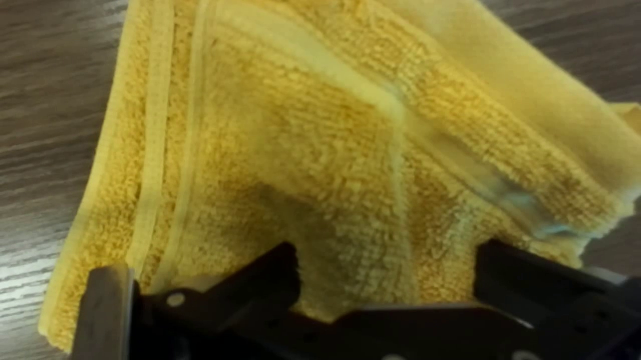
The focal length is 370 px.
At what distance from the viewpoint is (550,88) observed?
123 millimetres

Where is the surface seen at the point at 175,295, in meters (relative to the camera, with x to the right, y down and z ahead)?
(-0.039, 0.030, 0.097)

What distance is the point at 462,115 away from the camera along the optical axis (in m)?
0.123

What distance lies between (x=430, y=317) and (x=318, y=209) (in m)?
0.053

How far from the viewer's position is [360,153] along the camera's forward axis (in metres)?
0.124

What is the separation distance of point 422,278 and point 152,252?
9.8 centimetres

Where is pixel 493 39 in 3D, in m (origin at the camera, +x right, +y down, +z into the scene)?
(0.058, -0.048, 0.123)

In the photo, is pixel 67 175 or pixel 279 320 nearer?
pixel 279 320

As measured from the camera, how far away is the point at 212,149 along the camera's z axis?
5.19 inches

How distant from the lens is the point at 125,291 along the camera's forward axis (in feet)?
0.298

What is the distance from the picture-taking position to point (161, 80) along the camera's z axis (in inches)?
5.08

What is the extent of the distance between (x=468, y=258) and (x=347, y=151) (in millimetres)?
59

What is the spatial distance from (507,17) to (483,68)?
0.022 metres

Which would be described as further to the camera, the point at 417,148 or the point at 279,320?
the point at 417,148

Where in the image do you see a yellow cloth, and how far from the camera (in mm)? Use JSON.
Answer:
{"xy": [301, 130], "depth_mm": 125}

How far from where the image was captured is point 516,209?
0.128m

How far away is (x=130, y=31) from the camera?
0.415 ft
